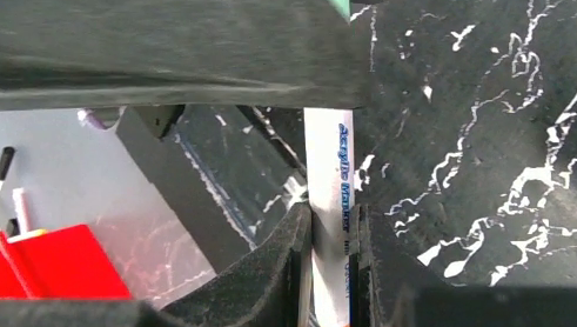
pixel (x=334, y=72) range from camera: 8.8 cm
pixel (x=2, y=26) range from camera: 9.1 cm
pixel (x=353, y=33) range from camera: 8.5 cm
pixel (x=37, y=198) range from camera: 60.8 cm
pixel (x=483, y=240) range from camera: 26.2 cm
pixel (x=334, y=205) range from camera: 13.5 cm
